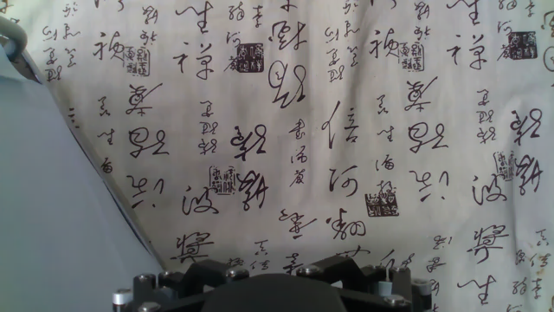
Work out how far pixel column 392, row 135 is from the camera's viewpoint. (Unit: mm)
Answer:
I'd say 419 mm.
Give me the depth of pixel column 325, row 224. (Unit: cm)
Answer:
40.6 cm or so.
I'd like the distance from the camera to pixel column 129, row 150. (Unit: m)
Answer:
0.414 m.
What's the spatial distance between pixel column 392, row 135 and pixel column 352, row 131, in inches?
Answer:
Looks like 1.7 in.
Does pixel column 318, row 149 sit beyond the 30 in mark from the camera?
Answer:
No
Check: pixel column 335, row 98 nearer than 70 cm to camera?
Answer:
Yes
